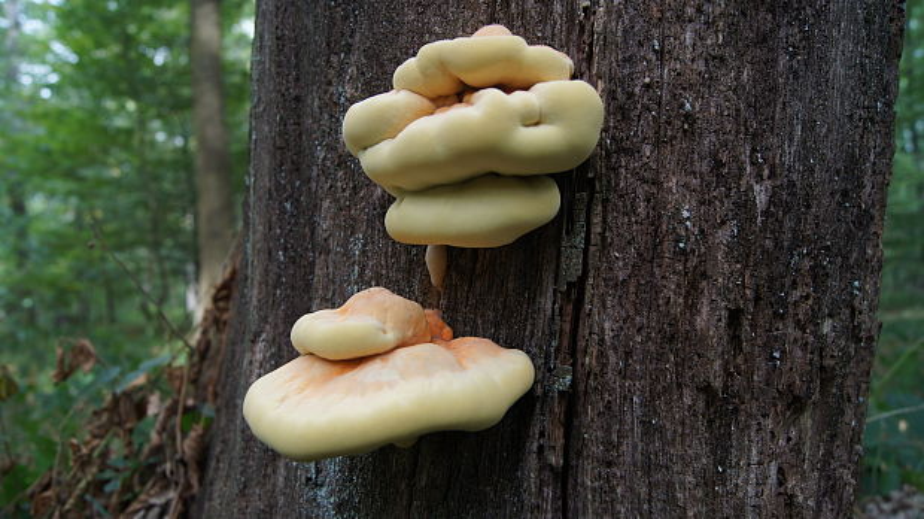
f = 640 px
(1) How far back from the lens is the upper fungus cluster at x=474, y=139?
1: 0.23 m 2: 0.35 m
Solution: 2
(2) How far does the fungus cap at x=383, y=397 lie from the point of view of this shot?
1: 0.17 m 2: 0.34 m
Solution: 2
(3) For this image, determine the depth of the surface at x=634, y=319.
1: 1.96 m 2: 0.41 m 3: 4.27 m 4: 0.90 m
Solution: 2
(4) Where along the depth axis is the surface at x=708, y=360, counting from the camera?
1: 0.40 m 2: 0.80 m 3: 0.57 m
Solution: 1
(5) Looking at this photo, what's the depth of the surface at x=708, y=291?
1: 0.41 m 2: 0.63 m
Solution: 1
